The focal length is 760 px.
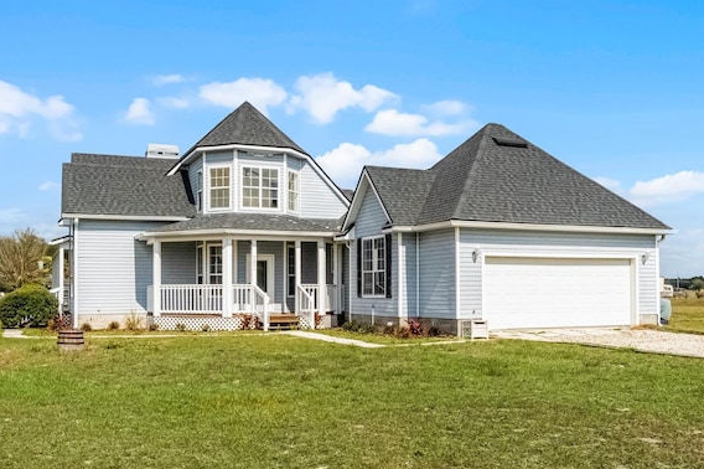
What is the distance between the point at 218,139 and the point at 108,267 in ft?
19.3

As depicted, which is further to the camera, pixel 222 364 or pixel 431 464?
pixel 222 364

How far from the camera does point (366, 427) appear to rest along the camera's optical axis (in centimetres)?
851

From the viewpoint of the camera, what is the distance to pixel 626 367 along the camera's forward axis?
519 inches

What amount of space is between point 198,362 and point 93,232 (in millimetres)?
12793

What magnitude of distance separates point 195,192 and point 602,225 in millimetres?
14710

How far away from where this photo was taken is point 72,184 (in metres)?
26.9

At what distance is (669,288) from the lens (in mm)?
28486

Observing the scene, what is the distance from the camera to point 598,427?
27.2 ft

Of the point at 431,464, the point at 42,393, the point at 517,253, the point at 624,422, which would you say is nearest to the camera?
the point at 431,464

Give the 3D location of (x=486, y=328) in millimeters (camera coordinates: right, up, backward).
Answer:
(3523, -2451, -19801)

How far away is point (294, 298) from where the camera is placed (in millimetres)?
27340

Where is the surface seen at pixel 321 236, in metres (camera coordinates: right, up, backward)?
(-1.03, -0.06, -25.63)

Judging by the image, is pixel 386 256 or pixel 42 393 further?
pixel 386 256

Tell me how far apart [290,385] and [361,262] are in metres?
12.8

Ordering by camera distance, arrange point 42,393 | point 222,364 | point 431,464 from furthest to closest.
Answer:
point 222,364 > point 42,393 > point 431,464

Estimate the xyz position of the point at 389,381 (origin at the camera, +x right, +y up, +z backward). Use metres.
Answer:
(0.60, -2.33, -12.02)

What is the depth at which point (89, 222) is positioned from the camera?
1019 inches

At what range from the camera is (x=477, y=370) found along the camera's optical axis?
13.0 m

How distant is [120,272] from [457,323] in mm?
12524

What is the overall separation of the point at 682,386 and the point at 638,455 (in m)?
4.54

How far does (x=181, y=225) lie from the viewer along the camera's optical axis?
25.8 metres

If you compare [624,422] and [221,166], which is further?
[221,166]
